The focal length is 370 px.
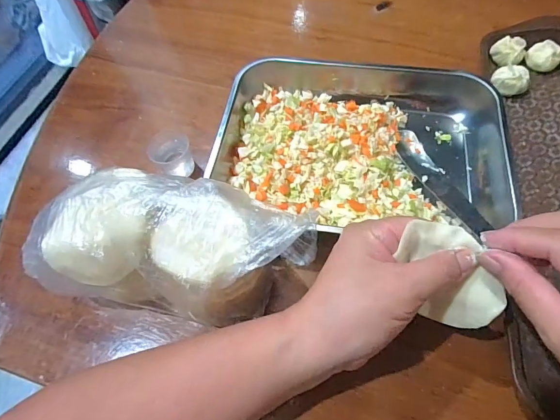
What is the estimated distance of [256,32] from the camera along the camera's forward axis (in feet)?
1.494

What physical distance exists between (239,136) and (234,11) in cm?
22.7

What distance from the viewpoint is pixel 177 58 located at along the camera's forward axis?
1.471ft

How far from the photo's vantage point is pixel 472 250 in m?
0.227

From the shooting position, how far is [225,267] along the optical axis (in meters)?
0.226

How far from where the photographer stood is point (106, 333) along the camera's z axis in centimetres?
30.8

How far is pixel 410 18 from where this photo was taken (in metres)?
0.444

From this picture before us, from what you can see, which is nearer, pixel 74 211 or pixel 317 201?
pixel 74 211

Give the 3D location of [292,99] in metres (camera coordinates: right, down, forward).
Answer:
(0.013, -0.116, 0.378)

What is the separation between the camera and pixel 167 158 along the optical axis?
13.87 inches

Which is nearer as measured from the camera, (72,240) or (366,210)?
(72,240)

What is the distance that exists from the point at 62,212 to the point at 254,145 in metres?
0.166

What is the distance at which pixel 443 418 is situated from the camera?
264 millimetres

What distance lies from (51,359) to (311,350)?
8.53 inches

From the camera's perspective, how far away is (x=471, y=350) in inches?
10.88

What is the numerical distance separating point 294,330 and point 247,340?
0.095 feet

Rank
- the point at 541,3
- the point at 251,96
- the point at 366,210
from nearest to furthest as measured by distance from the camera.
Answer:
1. the point at 366,210
2. the point at 251,96
3. the point at 541,3

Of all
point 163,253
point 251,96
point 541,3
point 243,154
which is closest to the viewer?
point 163,253

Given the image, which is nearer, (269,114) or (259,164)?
(259,164)

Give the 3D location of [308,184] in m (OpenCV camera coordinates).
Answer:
(0.026, -0.024, 0.332)

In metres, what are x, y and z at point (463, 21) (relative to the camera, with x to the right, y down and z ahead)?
(0.229, -0.235, 0.434)

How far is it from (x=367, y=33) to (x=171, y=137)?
27.2cm

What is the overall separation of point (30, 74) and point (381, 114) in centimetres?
169.9
